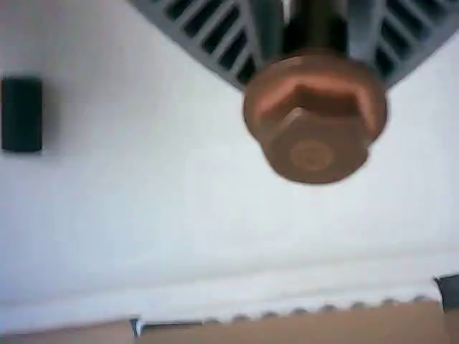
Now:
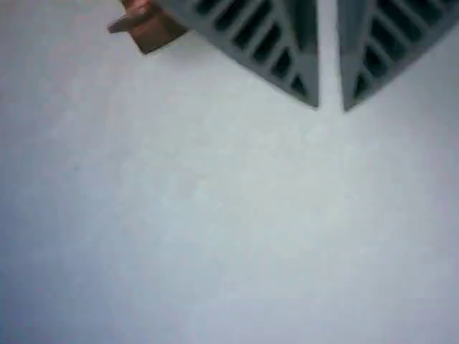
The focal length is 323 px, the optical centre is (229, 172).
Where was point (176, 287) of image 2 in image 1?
[161, 304]
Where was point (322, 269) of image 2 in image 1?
[245, 294]
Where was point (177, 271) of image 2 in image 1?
[162, 294]
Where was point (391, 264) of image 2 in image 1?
[282, 291]
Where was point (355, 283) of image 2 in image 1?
[262, 302]
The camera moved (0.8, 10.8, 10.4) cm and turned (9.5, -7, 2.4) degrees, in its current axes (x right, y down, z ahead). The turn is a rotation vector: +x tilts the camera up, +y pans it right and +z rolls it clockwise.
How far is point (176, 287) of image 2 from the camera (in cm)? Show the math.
In image 1: (161, 304)
Lens distortion: small
With the camera's turn undone = (161, 304) rotated by (-9.5, 7, -2.4) degrees = (204, 371)
Disparity in y = 371 - 287 = 84 px
Pixels from centre = 371 - 172 = 199 px
Depth = (focal length * move down - pixels from centre * move ahead) / disparity = (323 * 10.8 - 199 * 10.4) / 84 = (3488.4 - 2069.6) / 84 = 1418.8 / 84 = 16.9 cm
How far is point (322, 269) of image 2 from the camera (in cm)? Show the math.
In image 1: (245, 294)
Lens distortion: small
With the camera's turn undone = (245, 294) rotated by (-9.5, 7, -2.4) degrees = (295, 361)
Disparity in y = 361 - 269 = 92 px
Pixels from centre = 361 - 172 = 189 px
Depth = (focal length * move down - pixels from centre * move ahead) / disparity = (323 * 10.8 - 189 * 10.4) / 92 = (3488.4 - 1965.6) / 92 = 1522.8 / 92 = 16.6 cm
